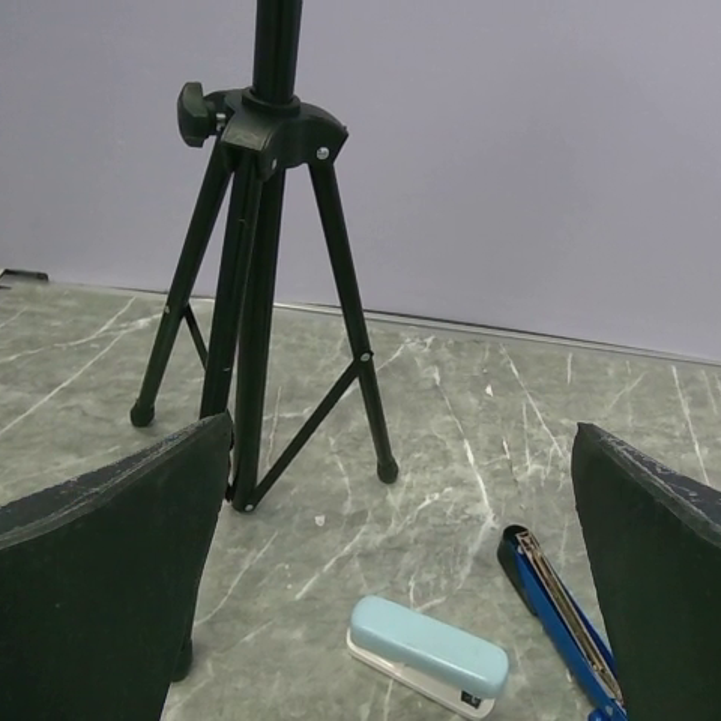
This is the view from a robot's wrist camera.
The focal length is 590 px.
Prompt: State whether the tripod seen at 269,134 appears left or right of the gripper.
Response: Left.

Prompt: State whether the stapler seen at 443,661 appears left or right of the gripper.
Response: Right.

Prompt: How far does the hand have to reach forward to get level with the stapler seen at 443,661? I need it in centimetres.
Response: 0.6 cm.

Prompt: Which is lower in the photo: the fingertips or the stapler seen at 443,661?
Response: The stapler seen at 443,661.

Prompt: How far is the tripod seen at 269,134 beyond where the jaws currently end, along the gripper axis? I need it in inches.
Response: 6.2 in.

